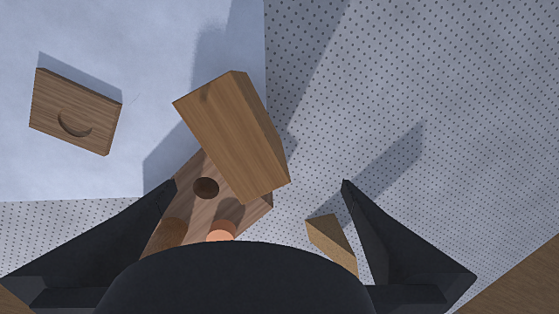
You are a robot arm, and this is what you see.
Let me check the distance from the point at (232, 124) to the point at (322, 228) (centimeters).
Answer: Roughly 21.9 cm
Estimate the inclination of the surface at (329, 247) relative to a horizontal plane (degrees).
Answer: Roughly 61 deg
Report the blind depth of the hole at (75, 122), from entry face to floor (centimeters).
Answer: Roughly 0.4 cm
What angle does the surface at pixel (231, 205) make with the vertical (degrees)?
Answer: Roughly 90 deg
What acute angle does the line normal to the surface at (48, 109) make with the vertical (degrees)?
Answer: Roughly 0 deg
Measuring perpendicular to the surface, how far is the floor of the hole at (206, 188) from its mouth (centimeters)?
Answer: Roughly 2.5 cm
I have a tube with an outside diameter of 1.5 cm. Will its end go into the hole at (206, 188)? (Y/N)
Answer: Y
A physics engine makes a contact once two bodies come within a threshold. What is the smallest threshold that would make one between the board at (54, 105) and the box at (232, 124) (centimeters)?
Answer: Roughly 10.6 cm
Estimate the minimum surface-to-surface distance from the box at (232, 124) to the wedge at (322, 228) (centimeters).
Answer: Roughly 13.4 cm
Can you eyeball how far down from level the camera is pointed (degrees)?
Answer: Roughly 68 deg
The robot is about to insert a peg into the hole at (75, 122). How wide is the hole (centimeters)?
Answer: Roughly 3.6 cm
